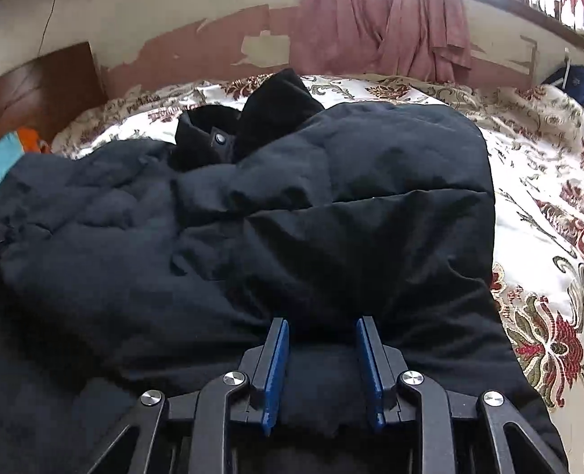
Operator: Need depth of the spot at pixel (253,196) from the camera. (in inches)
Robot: Roughly 5.9 in
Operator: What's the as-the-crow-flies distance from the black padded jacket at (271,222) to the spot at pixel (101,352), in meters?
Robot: Roughly 0.118 m
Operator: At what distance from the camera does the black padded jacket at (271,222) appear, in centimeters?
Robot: Roughly 13.5 cm
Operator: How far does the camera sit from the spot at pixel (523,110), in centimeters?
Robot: Roughly 59.1 cm
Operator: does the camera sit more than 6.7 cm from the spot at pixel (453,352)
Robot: Yes
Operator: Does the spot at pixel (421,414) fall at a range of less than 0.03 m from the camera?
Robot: No
